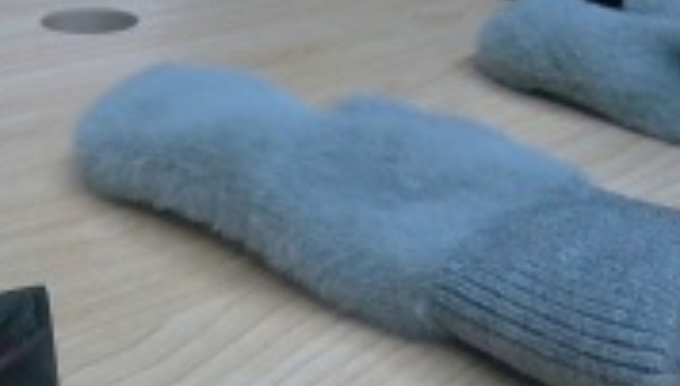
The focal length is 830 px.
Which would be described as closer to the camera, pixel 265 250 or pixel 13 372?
pixel 13 372

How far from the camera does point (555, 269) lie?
198mm

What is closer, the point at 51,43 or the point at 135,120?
the point at 135,120

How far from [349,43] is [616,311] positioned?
0.30 meters

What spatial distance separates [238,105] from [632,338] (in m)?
0.16

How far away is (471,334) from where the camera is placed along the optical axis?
0.21m

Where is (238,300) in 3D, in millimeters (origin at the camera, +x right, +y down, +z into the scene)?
(-28, 31, 235)

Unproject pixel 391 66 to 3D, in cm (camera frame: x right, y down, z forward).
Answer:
(2.7, -6.2, 42.8)

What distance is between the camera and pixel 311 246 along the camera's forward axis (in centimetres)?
23.1

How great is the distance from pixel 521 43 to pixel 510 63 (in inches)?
0.41

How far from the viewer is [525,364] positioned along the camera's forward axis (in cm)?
19.5

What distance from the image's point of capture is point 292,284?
24.3 centimetres

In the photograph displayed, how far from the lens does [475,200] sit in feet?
0.79

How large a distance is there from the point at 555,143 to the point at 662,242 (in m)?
0.16

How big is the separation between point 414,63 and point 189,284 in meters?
0.23

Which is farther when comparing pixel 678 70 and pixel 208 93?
pixel 678 70

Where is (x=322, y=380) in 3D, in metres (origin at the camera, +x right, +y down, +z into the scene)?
(-0.004, 0.047, 0.204)

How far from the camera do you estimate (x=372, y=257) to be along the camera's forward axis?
0.732 feet

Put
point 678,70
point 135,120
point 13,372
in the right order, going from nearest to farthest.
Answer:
point 13,372, point 135,120, point 678,70

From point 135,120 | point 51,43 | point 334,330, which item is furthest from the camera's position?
point 51,43

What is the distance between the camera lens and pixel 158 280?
0.790 feet

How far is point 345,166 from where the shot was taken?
0.824 feet
